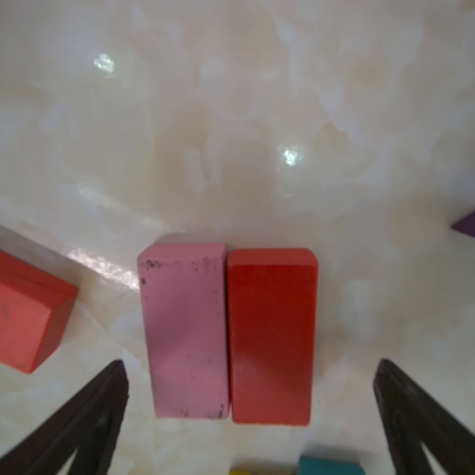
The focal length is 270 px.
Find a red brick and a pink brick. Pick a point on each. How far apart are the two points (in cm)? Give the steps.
Red brick: pixel (272, 333), depth ≈ 9.0 cm
Pink brick: pixel (183, 328), depth ≈ 9.1 cm
Offset across the image ≈ 3.0 cm
Depth offset = 9.1 - 9.0 = 0.1 cm
Total distance = sqrt(offset across the image^2 + depth offset^2) = sqrt(3.0^2 + 0.1^2) = 3.0 cm
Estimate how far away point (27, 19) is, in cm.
8.6
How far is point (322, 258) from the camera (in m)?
0.102
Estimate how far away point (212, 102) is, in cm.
9.1
